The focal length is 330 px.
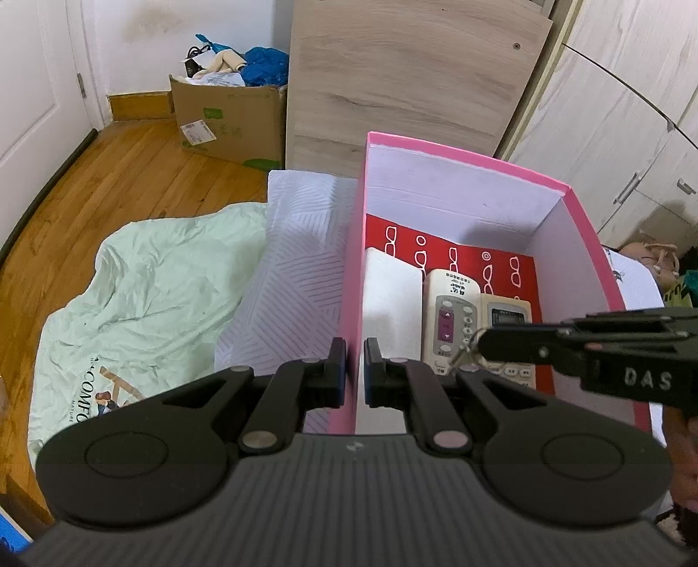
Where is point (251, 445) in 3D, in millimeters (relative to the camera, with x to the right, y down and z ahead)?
(-20, 36, 57)

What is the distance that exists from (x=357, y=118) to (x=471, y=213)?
419mm

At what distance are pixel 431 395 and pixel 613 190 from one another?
2.775 ft

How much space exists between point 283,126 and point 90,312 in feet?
1.999

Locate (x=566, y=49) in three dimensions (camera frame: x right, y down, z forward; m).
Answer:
(0.381, -0.392, 0.379)

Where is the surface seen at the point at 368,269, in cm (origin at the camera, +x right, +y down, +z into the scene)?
(1.2, 0.0, 23.1)

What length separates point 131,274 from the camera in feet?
1.881

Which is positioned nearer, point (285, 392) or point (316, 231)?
point (285, 392)

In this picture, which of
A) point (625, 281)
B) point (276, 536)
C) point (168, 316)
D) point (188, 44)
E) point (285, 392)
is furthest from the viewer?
point (188, 44)

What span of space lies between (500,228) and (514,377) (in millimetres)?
150

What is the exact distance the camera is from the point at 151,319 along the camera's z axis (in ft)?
1.771

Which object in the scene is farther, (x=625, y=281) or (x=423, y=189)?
(x=625, y=281)

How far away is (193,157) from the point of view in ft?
2.867

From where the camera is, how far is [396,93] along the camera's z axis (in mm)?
555

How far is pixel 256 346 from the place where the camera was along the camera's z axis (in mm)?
238

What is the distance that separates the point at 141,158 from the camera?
855mm

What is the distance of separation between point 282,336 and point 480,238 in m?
0.215

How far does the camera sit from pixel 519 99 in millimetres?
510

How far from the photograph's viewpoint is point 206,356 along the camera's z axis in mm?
545

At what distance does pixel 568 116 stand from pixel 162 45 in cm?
120.4

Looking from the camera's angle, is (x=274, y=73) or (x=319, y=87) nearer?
(x=319, y=87)

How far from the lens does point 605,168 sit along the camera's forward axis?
1.817 ft

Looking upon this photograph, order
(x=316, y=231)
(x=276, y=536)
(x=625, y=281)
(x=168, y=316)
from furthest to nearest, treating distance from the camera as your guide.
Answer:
(x=168, y=316) > (x=625, y=281) > (x=316, y=231) > (x=276, y=536)
